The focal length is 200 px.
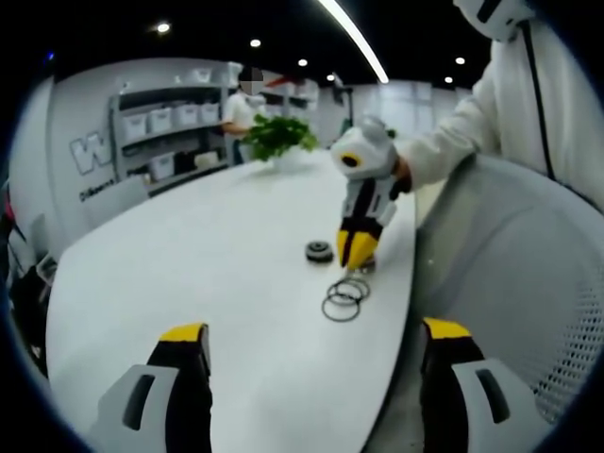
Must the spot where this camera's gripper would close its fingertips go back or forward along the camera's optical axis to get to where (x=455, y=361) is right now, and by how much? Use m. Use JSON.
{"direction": "back", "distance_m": 0.063}

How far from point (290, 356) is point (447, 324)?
14.6 cm

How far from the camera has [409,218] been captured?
41.6 cm

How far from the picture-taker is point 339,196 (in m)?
0.565

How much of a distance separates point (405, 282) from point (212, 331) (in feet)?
0.826

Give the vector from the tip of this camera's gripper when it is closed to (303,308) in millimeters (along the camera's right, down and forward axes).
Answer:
(-9, 31, 108)

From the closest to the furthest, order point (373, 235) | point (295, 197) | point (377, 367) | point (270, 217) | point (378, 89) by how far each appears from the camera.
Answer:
point (377, 367), point (373, 235), point (270, 217), point (295, 197), point (378, 89)

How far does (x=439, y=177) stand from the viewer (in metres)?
0.282

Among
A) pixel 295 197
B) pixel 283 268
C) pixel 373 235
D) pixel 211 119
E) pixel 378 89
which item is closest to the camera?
pixel 373 235

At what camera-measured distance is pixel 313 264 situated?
11.64 inches

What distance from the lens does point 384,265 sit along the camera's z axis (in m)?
0.281

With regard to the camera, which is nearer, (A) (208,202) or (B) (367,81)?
(A) (208,202)

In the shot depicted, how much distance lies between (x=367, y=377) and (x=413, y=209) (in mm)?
428

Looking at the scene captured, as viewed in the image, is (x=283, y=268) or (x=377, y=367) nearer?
(x=377, y=367)

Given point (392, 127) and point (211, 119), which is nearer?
point (211, 119)

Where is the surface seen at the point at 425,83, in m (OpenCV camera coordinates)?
(2.971, -3.763, 3.389)

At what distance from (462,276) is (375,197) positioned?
152 millimetres

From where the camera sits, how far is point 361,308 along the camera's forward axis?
8.54 inches

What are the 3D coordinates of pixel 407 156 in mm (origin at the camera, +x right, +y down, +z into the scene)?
(153, -117, 268)

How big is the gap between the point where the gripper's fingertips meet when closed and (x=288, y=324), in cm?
10.1

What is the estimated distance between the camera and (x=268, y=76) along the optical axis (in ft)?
10.119

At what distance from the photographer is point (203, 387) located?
0.056m

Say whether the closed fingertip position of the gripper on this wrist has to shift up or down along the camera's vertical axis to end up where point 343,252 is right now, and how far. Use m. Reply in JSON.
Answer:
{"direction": "up", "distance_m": 0.031}

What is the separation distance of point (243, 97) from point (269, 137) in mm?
1007

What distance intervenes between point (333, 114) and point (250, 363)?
5463 mm

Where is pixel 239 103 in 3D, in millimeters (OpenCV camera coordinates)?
(-586, -1090, 1380)

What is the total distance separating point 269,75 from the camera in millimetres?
3088
